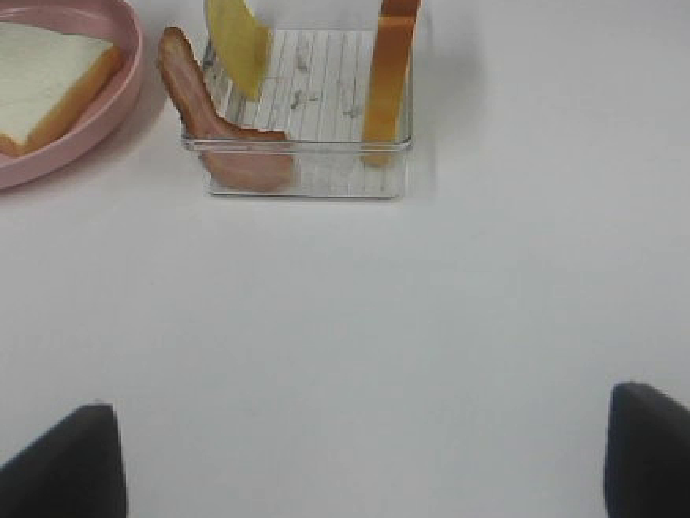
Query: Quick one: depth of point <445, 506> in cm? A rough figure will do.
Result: In camera coordinates, point <445, 506> has a depth of 36 cm.
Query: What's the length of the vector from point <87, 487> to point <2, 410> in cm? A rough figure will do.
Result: Straight-line distance, point <87, 487> to point <2, 410>: 32 cm.
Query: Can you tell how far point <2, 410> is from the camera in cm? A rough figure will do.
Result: Point <2, 410> is at a depth of 39 cm.
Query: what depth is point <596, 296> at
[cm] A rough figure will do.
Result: The camera sees point <596, 296> at a depth of 43 cm.
